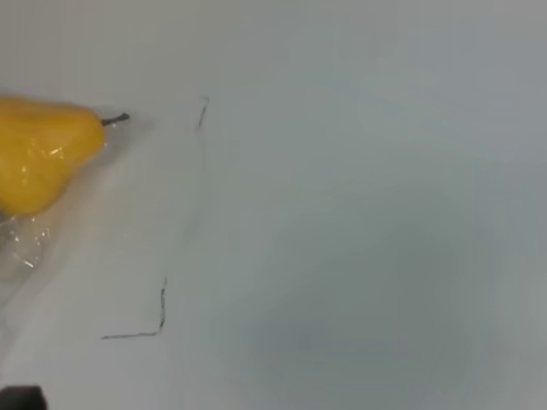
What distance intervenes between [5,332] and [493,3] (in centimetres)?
45.2

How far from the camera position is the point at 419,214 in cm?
50.6

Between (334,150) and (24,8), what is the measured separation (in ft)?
1.138

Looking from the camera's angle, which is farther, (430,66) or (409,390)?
(430,66)

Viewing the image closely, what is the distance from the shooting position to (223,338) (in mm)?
458

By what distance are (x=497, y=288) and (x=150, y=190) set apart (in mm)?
242

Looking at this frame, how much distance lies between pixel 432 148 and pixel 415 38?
0.129m

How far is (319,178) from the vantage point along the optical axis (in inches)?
21.27

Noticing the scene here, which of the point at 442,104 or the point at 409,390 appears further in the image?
the point at 442,104

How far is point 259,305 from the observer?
47.2cm

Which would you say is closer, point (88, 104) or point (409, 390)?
point (409, 390)

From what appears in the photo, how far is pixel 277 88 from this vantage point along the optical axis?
24.15 inches

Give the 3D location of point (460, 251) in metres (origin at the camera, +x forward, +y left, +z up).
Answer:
(0.480, -0.115, -0.028)

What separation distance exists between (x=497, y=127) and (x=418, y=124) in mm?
55

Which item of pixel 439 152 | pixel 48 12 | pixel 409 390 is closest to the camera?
pixel 409 390

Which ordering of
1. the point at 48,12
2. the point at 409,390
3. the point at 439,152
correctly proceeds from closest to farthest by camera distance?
the point at 409,390, the point at 439,152, the point at 48,12

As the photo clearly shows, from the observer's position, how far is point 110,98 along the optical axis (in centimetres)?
63.1

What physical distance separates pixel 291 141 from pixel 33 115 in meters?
0.173

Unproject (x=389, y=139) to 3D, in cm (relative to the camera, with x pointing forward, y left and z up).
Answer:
(55.9, -8.2, 4.7)

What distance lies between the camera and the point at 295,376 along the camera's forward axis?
17.07 inches

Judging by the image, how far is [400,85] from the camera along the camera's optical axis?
59.9 centimetres

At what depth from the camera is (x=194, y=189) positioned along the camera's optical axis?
0.547m

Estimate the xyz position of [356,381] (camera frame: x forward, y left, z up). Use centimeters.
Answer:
(42.6, -4.5, -9.6)
